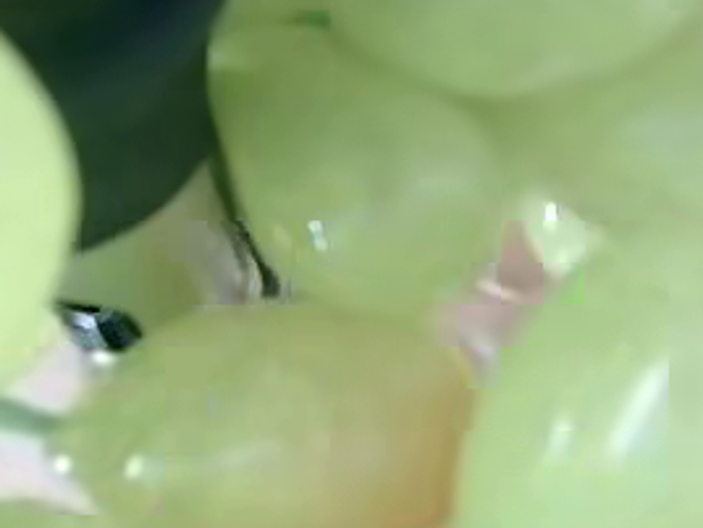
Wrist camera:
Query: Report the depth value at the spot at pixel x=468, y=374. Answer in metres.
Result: 0.073 metres.
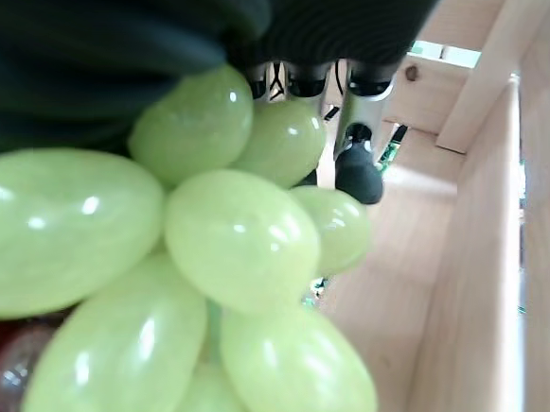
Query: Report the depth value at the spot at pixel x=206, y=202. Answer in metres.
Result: 0.062 metres.
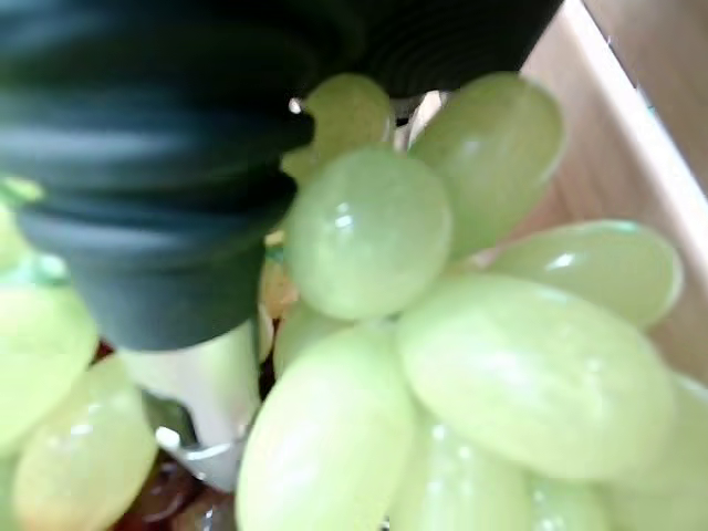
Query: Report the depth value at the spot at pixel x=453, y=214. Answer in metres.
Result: 0.071 metres.
